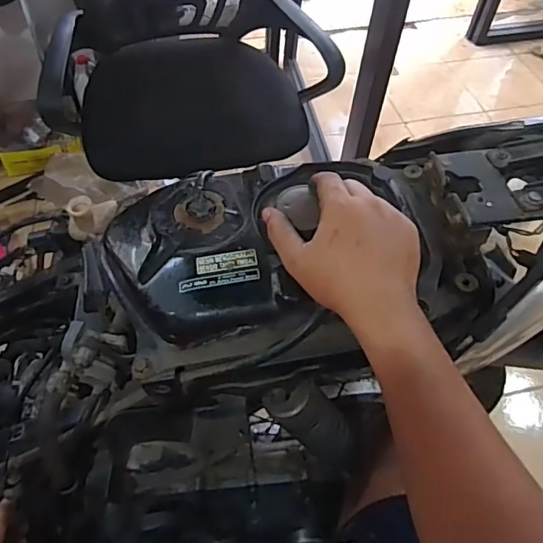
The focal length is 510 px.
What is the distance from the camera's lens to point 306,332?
45.7cm

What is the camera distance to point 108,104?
1.04 m

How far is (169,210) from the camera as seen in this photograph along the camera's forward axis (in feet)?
1.66

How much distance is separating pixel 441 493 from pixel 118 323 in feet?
1.01

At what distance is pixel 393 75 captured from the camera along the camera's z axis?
1825 mm

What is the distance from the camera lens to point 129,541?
2.251ft

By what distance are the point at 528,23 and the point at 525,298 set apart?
7.104 feet

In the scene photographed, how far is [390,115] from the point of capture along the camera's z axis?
171.8 centimetres

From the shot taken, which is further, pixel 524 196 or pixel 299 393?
pixel 299 393

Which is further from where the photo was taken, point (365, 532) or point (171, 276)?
point (365, 532)

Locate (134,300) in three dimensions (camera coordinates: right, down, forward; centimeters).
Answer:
(-13.1, 2.4, 48.9)

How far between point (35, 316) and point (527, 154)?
634mm

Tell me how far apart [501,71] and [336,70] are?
1.20 metres

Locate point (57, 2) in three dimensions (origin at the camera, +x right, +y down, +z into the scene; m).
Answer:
(-0.630, -0.787, 1.354)

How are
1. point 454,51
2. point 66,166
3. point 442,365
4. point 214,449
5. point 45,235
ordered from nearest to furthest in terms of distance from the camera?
point 442,365 → point 214,449 → point 45,235 → point 66,166 → point 454,51

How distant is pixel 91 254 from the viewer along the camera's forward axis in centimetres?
56.1

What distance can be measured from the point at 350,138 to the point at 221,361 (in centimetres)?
85.0

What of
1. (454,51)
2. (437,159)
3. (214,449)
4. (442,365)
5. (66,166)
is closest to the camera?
(442,365)

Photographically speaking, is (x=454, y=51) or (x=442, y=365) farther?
(x=454, y=51)

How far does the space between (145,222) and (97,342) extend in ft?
0.40

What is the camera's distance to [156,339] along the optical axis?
0.48 metres

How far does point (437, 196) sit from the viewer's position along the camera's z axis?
50.7 cm

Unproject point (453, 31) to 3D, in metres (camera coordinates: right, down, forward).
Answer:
(0.735, -0.979, 1.989)
